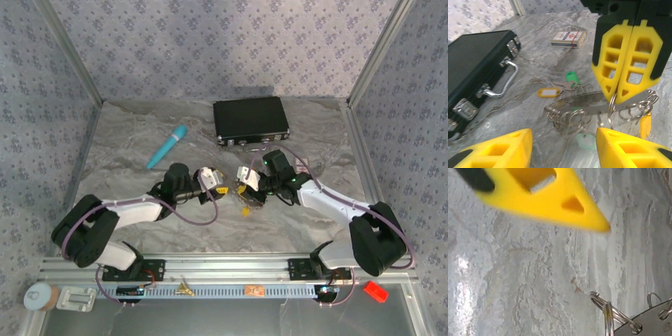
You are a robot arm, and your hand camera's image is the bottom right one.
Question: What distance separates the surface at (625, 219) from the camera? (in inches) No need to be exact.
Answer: About 9 in.

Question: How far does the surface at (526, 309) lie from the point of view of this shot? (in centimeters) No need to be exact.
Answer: Approximately 21 cm.

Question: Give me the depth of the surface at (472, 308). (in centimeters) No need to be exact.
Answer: I'd estimate 21 cm.

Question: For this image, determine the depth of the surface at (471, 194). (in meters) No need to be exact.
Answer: The surface at (471, 194) sits about 0.25 m away.

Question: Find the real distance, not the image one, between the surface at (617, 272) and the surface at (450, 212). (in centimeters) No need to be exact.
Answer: It comes to 14 cm.

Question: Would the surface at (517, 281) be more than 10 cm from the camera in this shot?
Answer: yes

